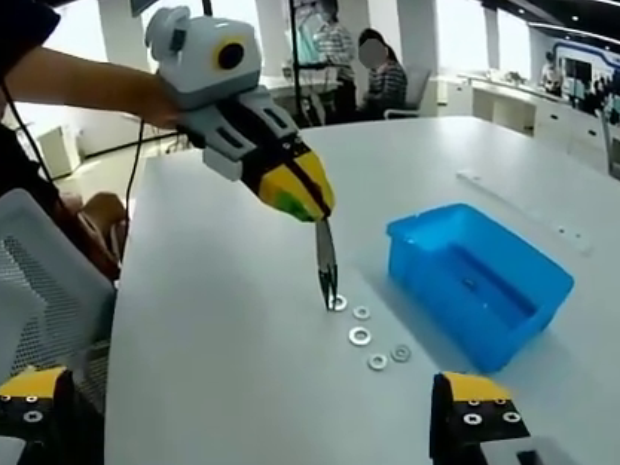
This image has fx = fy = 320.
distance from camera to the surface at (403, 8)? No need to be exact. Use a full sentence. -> From the lens, the surface at (403, 8) is about 3.3 meters away.
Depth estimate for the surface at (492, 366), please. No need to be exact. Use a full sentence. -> The camera's distance to the surface at (492, 366) comes out to 0.2 meters.
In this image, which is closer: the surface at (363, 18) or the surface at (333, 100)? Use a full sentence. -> Checking the surface at (363, 18) against the surface at (333, 100), the one with less depth is the surface at (333, 100).
